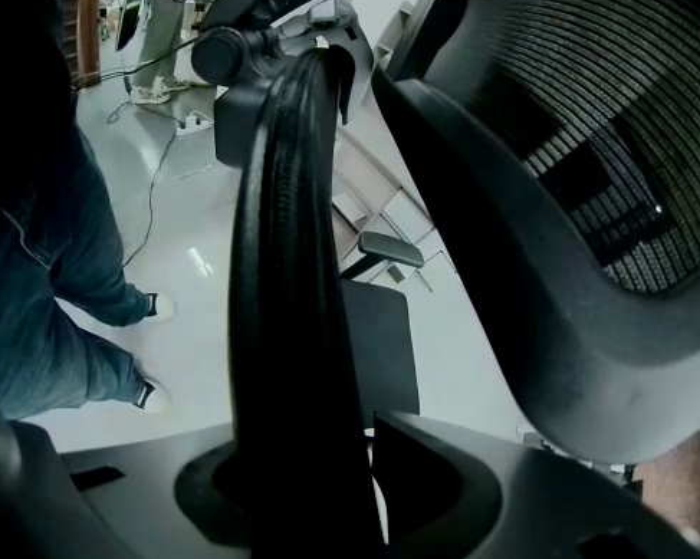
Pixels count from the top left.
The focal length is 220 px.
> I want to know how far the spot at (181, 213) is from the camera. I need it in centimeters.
99.3 centimeters
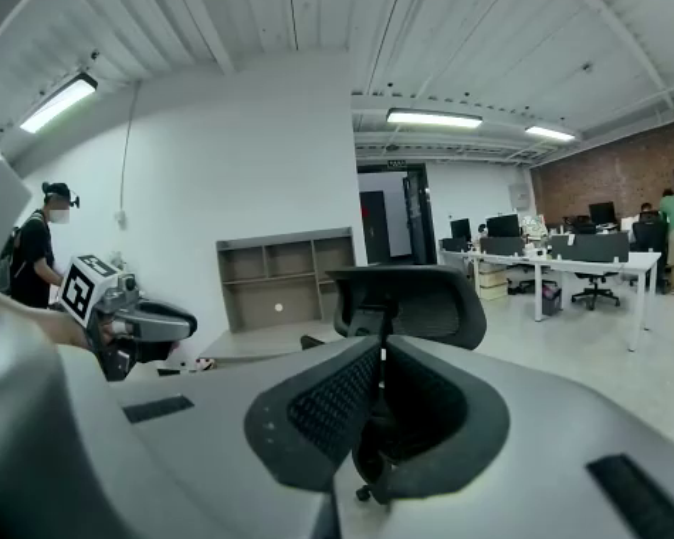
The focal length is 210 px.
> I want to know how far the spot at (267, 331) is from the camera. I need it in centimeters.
144.7 centimeters
